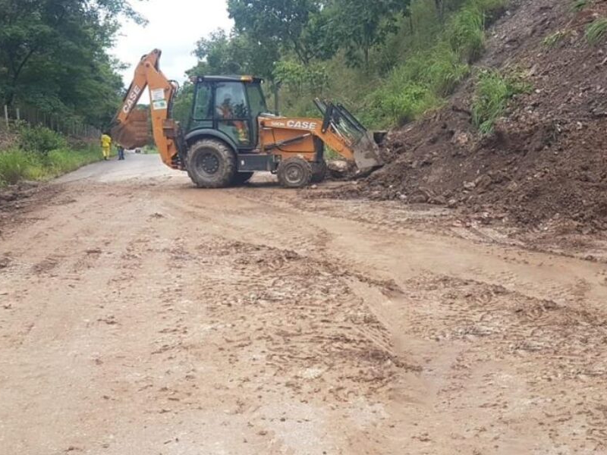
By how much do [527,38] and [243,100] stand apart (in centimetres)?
615

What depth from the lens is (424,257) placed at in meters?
8.01

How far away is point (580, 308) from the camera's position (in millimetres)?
6026

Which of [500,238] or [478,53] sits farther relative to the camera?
[478,53]

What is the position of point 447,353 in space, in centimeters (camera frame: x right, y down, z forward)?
(102, 89, 519)

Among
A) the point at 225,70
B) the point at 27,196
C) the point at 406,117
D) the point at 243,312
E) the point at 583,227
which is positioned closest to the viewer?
the point at 243,312

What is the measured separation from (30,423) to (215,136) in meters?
11.6

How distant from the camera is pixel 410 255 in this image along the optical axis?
8.11 m

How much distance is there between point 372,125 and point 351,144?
5204 millimetres

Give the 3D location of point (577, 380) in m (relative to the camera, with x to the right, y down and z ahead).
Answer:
(1.73, 0.96, 4.56)

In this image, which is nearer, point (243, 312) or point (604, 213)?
point (243, 312)

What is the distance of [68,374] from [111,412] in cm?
77

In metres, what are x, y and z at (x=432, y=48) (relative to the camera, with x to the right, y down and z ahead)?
(3.66, -5.11, 20.77)

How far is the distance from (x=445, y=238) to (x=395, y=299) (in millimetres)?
2583

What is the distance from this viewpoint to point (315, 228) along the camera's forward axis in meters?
10.0

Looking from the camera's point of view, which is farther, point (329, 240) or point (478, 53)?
point (478, 53)

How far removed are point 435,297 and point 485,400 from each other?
221 cm

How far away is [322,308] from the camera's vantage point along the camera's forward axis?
6.21 m

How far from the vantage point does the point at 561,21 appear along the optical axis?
14.6 meters

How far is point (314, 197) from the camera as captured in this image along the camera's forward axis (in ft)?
43.3

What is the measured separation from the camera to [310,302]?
6.40m

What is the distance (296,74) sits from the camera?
85.0 ft

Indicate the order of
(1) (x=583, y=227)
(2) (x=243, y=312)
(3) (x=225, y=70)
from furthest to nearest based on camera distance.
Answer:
1. (3) (x=225, y=70)
2. (1) (x=583, y=227)
3. (2) (x=243, y=312)
